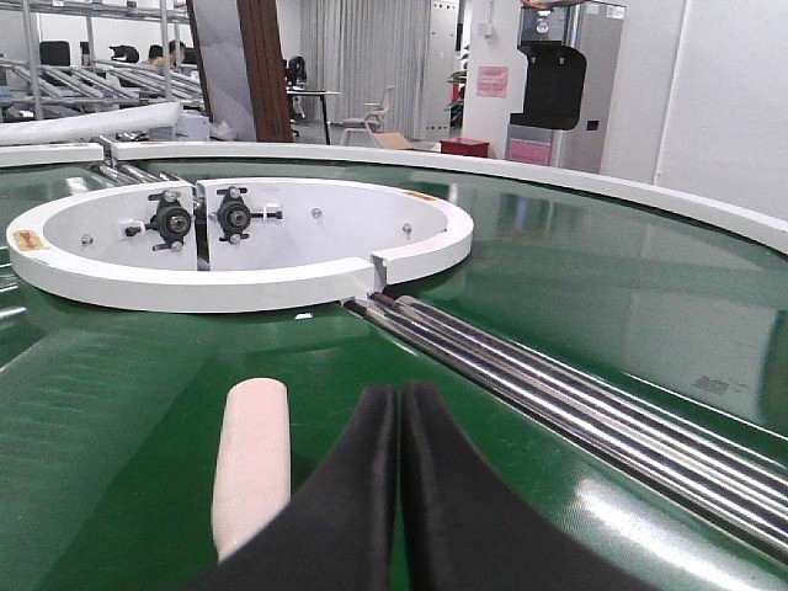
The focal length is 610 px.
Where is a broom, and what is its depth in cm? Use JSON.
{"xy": [253, 462], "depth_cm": 31.9}
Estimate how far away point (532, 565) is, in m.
0.06
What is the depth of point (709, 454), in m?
0.44
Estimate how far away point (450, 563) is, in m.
0.06
